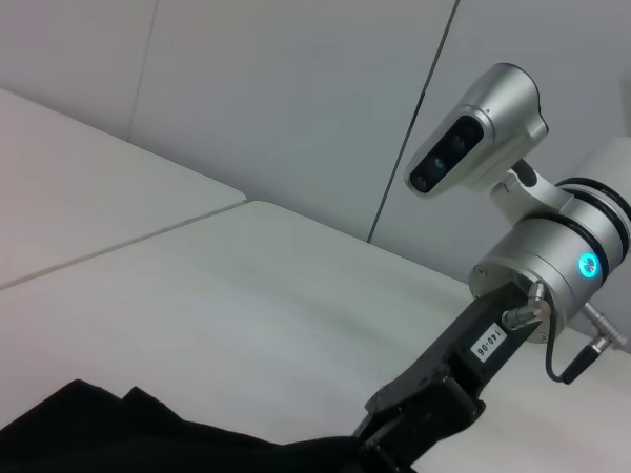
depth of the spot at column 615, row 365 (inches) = 26.9
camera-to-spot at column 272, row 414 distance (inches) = 16.2
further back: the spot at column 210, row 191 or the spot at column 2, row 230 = spot at column 210, row 191
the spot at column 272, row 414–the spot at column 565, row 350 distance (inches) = 15.4
